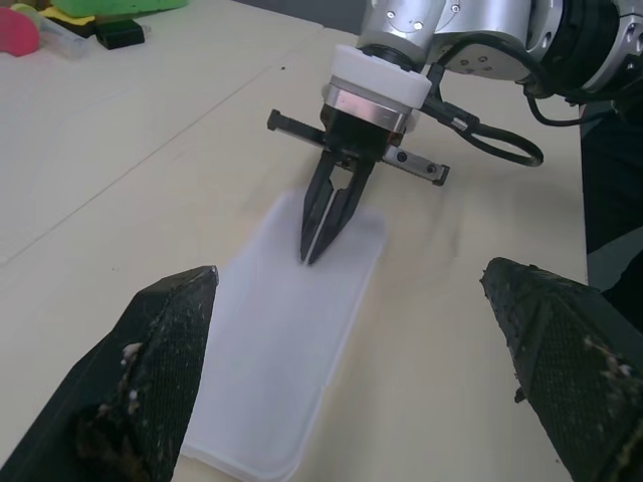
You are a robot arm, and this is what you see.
Give an estimate of the distance between the surface at (565, 199) and the surface at (418, 171). (Unit: mm) Just the number. -> 207
checking depth order, the surface at (569, 197) or the surface at (418, 171) nearer the camera? -> surface at (418, 171)
what is distance of the surface at (565, 199) to the camera
(Unit: mm) Just the number. -> 396
